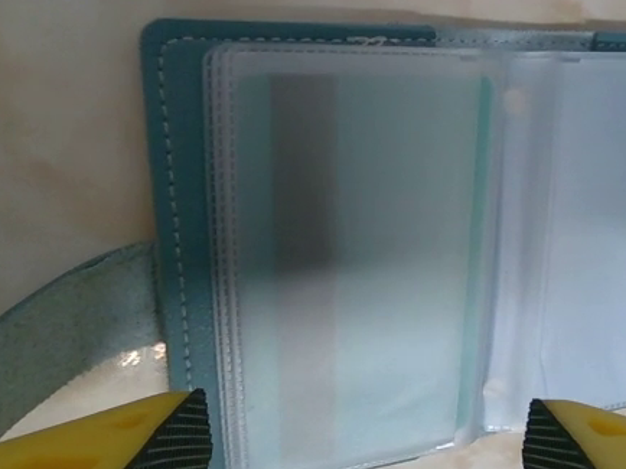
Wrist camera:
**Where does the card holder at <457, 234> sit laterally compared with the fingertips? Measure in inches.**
0.8 in to the right

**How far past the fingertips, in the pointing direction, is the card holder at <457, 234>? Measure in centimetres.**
~4.3 cm

